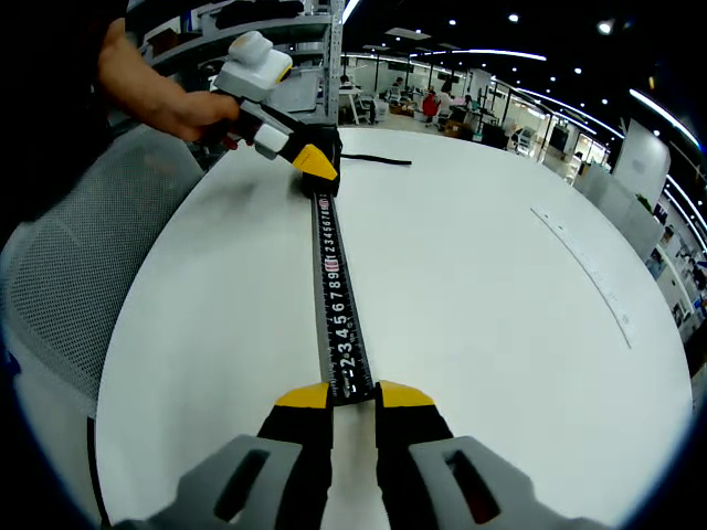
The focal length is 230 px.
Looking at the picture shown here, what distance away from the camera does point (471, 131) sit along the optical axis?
3.605 meters

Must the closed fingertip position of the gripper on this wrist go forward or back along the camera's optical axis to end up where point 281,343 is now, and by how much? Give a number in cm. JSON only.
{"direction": "forward", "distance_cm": 2.2}

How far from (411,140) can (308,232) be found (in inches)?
18.10

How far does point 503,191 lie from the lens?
14.22 inches

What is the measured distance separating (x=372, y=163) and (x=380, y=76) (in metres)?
6.126

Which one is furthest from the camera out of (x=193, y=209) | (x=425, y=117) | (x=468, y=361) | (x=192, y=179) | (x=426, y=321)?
(x=425, y=117)

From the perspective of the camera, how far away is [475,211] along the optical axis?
11.35 inches

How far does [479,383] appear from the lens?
13.3 centimetres

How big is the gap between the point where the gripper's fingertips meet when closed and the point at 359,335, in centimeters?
2.8

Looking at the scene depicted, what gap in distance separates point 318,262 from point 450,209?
0.645 feet

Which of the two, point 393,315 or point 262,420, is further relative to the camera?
point 393,315

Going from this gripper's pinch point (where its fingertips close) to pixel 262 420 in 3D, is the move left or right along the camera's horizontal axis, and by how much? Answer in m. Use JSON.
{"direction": "left", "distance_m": 0.061}

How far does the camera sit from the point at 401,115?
467.1 cm

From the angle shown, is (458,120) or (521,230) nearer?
(521,230)

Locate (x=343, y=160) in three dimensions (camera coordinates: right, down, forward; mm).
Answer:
(-25, -197, 374)

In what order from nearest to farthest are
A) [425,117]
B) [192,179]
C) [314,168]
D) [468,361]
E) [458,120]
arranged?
1. [468,361]
2. [314,168]
3. [192,179]
4. [458,120]
5. [425,117]

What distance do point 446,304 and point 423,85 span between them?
6.369 metres

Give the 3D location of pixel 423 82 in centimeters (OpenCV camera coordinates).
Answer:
(163.3, -473.6, 417.7)

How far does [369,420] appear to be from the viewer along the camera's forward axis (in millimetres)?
117

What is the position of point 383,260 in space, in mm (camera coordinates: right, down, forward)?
(24, -12, 208)

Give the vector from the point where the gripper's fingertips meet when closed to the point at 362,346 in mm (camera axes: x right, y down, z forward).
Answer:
(-1, -20, 7)

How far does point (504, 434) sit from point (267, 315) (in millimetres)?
190

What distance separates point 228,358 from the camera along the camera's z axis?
135 mm

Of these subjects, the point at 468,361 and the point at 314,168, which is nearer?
the point at 468,361

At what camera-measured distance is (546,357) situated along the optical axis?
14.3 centimetres

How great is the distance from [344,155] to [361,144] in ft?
0.379

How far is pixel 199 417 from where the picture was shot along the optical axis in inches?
4.05
